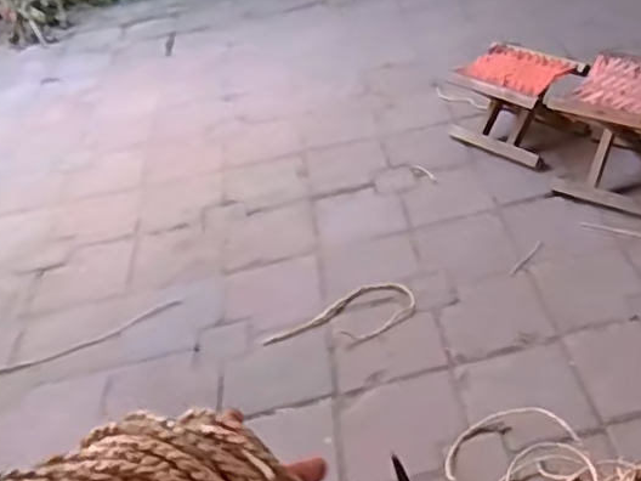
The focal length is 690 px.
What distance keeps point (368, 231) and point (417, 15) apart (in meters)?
1.291

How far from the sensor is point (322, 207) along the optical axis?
1.696m

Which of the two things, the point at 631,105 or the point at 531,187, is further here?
the point at 531,187

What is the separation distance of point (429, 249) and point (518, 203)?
0.809ft

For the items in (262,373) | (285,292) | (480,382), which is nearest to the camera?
(480,382)

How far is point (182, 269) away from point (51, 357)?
30.5 cm

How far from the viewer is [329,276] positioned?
147.9 centimetres

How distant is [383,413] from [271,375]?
236 millimetres

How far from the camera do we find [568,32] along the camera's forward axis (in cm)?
220.7

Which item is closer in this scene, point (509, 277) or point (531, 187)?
point (509, 277)

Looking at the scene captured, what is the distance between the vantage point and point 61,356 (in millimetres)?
1470

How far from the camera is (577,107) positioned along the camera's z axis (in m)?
1.394

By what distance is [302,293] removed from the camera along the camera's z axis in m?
1.445

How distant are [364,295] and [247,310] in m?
0.238

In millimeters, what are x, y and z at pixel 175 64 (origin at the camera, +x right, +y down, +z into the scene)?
(-477, -611, 2605)

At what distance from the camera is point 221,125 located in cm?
210.0

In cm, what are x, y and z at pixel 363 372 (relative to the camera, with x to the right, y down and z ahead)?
(8.4, 23.7, 124.3)

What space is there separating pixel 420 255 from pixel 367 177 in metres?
0.361

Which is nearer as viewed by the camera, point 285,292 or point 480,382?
point 480,382

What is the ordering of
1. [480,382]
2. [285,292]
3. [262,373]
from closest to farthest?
[480,382], [262,373], [285,292]

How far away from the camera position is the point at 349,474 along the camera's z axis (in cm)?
109.6

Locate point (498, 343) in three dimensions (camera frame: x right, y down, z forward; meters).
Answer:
(0.328, 0.188, 1.223)

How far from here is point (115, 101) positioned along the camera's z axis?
7.890ft
